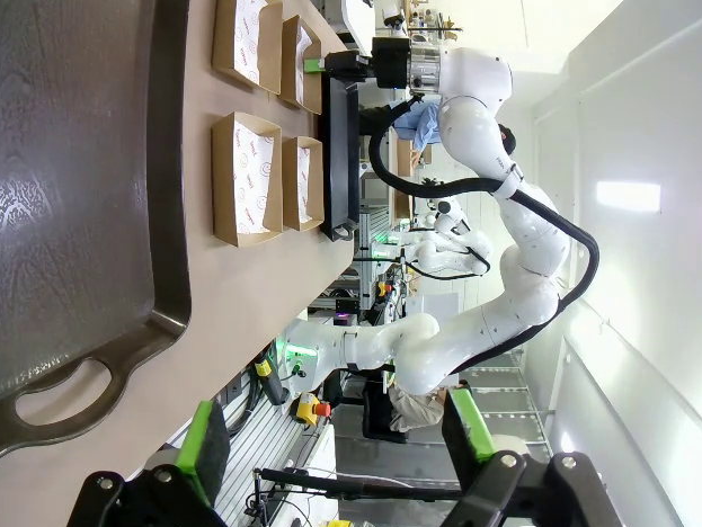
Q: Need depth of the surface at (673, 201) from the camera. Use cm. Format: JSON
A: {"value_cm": 212}
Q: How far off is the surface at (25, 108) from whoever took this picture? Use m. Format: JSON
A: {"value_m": 0.18}
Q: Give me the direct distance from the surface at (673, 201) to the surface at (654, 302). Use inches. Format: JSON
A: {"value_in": 29}
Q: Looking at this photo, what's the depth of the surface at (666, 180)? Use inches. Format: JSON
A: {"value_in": 86}
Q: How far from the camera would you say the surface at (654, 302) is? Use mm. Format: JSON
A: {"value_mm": 2330}
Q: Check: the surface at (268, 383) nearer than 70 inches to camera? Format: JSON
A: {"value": true}
